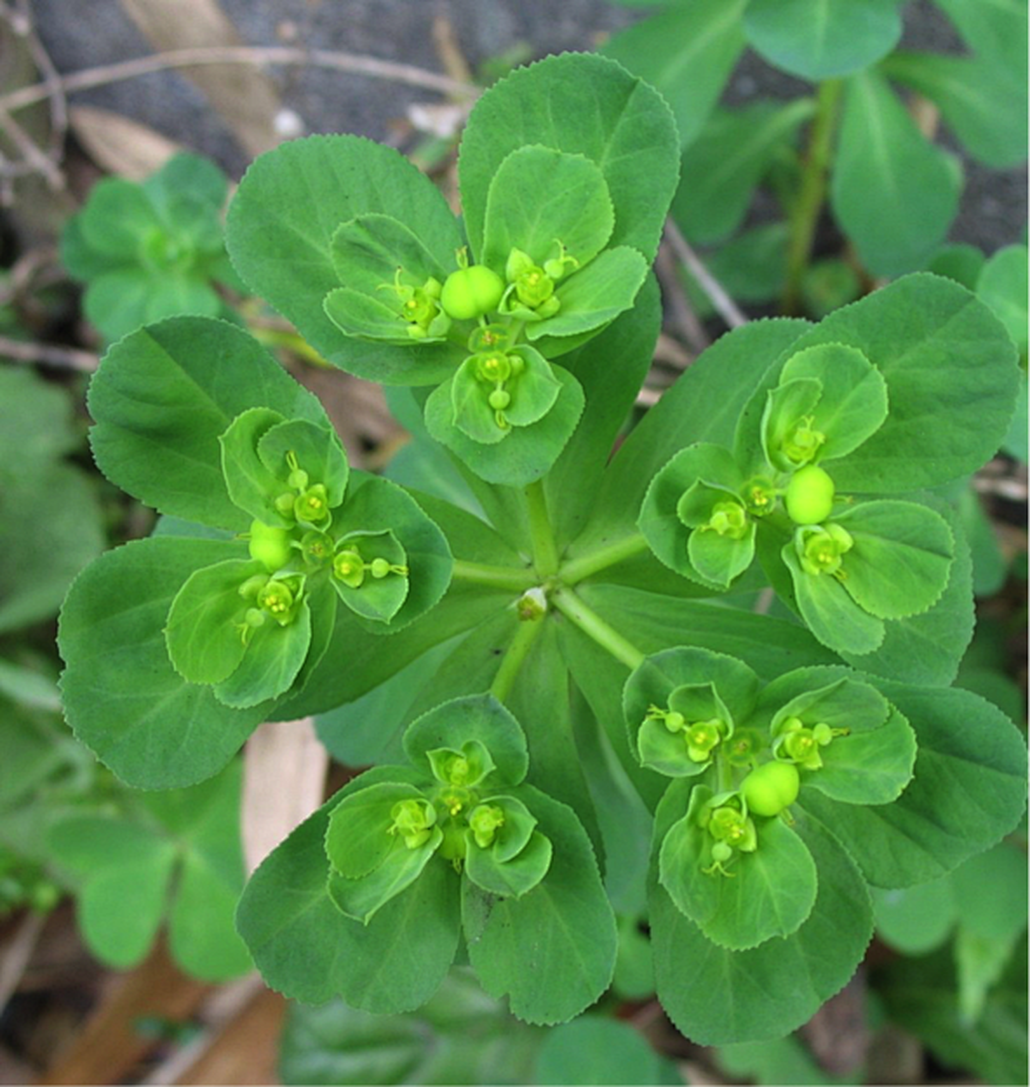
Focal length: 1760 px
distance from camera to the green leaf at <308, 230> = 10.0 cm.
the green stem at <811, 192> rearward offset from the leaf rosette at <249, 555> = 5.8 cm.
camera-nearest of the surface at <126, 666> and the green plant at <152, 247> = The surface at <126, 666>.
the surface at <980, 333> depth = 9.5 cm.
the surface at <980, 333> / the surface at <126, 666> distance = 5.0 cm.
